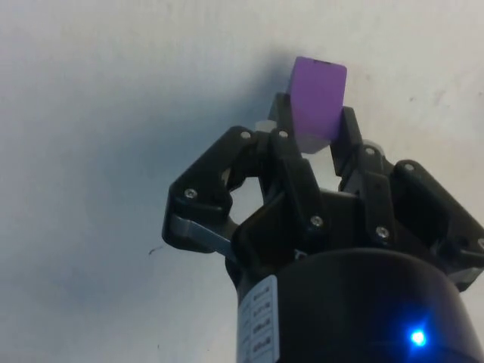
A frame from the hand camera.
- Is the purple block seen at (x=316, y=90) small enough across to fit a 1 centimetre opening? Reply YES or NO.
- NO
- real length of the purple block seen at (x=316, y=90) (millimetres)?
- I'd guess 40 millimetres.
